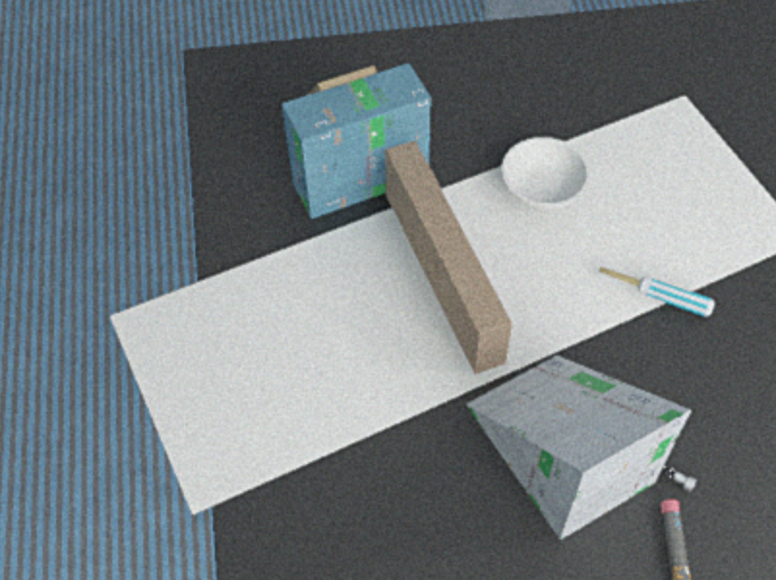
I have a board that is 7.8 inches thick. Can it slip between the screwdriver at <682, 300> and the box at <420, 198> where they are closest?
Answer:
Nope
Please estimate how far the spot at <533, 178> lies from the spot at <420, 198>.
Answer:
~6.3 inches
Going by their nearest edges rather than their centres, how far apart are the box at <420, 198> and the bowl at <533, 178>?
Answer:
~3.2 inches
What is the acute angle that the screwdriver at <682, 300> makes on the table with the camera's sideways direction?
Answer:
~25°
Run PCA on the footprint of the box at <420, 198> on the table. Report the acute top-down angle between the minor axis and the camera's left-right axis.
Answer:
~20°
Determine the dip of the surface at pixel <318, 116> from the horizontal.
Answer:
~0°
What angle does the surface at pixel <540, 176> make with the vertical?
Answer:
~88°
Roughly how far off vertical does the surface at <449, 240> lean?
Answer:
~90°
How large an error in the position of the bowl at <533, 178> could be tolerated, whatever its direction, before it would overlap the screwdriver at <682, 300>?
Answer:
~2.9 inches
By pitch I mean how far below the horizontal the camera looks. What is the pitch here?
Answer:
~56°
